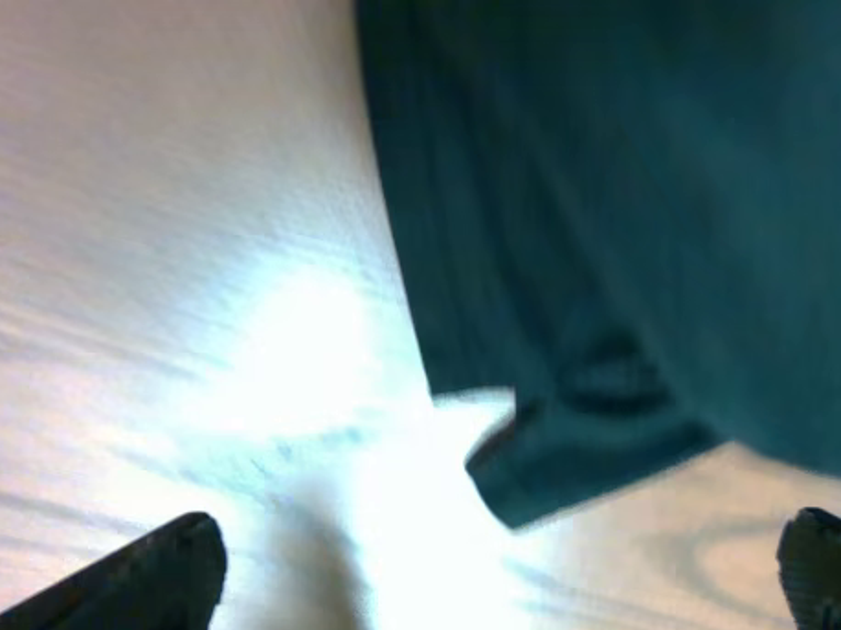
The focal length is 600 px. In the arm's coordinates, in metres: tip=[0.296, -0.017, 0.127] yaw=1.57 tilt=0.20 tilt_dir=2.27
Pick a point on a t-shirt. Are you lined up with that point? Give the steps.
T-shirt: at (739, 195)
Where the gripper would land: (444, 303)
Gap right in the image ≈ 0.112 m
Gap up in the image ≈ 0.040 m
Image right, in the arm's axes = (cos(yaw), sin(yaw)) = (cos(1.57), sin(1.57)) = (0.001, 1.000)
Image up, in the arm's axes = (-sin(yaw), cos(yaw)) = (-1.000, 0.001)
Move = gap right * image right + gap up * image up = 0.112 * (0.001, 1.000) + 0.040 * (-1.000, 0.001) = (-0.040, 0.112) m
Goal = tip + move = (0.296, -0.017) + (-0.040, 0.112) = (0.256, 0.095) m
Length of the move = sqrt((-0.040)^2 + 0.112^2) = 0.119 m
Lined up (within 0.02 m)? 0.119 >= 0.02, so no
